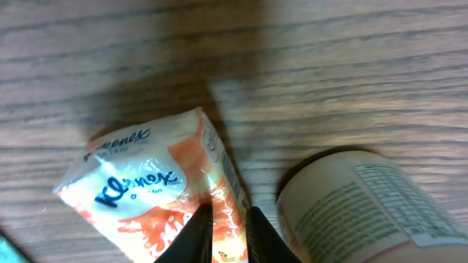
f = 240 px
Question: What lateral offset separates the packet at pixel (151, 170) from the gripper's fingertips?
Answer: About 2.7 centimeters to the left.

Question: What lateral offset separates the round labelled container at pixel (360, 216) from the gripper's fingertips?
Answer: About 4.4 centimeters to the right.

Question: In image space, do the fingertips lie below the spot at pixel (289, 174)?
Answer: Yes.

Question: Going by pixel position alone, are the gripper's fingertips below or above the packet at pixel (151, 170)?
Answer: The gripper's fingertips appear below the packet at pixel (151, 170) in the photo.

